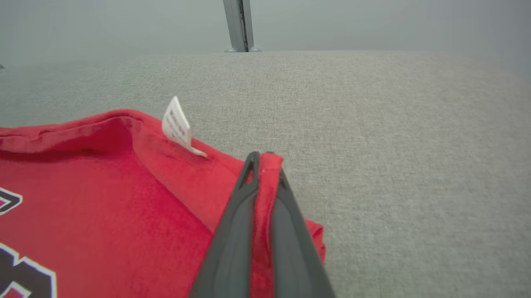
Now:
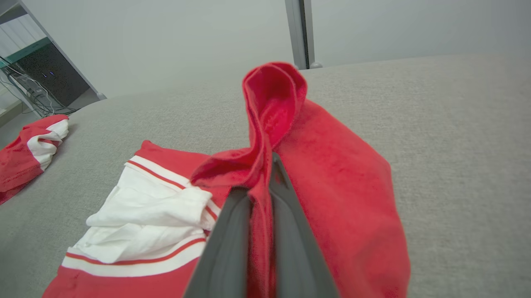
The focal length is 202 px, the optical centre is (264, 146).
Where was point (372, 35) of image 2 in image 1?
[313, 23]
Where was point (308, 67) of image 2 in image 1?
[246, 50]
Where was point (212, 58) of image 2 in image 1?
[135, 30]
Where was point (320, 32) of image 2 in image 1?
[258, 12]
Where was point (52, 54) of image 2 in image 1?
out of view
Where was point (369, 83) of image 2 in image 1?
[284, 76]
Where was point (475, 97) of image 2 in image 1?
[394, 102]
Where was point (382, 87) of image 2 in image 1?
[297, 81]
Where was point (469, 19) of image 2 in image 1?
[408, 17]
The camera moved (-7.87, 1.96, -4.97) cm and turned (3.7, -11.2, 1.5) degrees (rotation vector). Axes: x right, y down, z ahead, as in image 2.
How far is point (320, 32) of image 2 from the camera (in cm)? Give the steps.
In image 1: (258, 12)
Lens distortion: small
Without the rotation = (258, 12) rotated by (-3.7, 11.2, -1.5) degrees = (294, 28)
Shift in x = 294 - 320 = -26 px
Pixels from centre = 294 - 264 = 30 px
Depth = (focal length * move right - pixels from centre * move ahead) / shift = (202 * (-7.87) - 30 * (-4.97)) / (-26) = (-1589.74 - (-149.1)) / (-26) = -1440.64 / (-26) = 55.4 cm
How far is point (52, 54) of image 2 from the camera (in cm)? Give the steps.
In image 1: out of view, so can't triangulate
Depth: about 160.1 cm
